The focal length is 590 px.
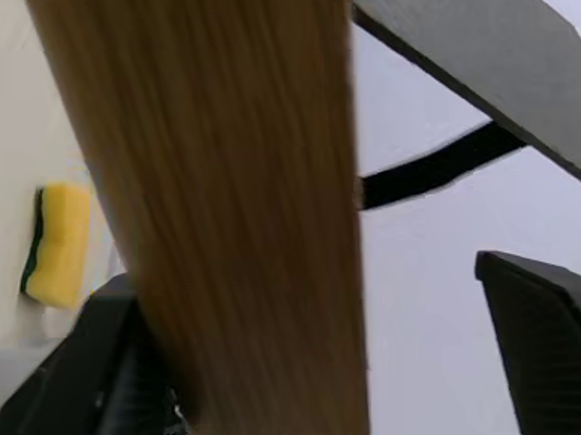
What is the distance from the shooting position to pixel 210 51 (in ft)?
0.178

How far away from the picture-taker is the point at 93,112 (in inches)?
2.47

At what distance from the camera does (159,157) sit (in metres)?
0.062

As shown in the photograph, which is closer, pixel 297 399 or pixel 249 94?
pixel 249 94

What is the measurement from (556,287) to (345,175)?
1.41 inches

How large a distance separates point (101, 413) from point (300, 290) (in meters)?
0.026

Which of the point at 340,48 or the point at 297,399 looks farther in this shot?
the point at 297,399

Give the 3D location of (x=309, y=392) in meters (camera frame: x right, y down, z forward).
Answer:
(0.002, 0.023, 0.077)

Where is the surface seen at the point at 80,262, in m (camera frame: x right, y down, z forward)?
(-0.169, 0.036, 0.469)

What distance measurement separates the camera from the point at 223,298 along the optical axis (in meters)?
0.070

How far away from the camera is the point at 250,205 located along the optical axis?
64 mm

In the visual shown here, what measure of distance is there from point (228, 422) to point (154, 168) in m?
0.038

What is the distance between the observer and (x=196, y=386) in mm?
79

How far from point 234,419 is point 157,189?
0.116 feet

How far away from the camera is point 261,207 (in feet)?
0.209

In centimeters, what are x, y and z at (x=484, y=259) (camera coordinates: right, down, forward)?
(3.4, 0.7, 10.4)

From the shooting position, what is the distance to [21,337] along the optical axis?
0.445 metres

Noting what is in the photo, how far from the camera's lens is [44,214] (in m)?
0.464

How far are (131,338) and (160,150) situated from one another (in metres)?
0.022

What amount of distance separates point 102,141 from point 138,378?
0.090ft
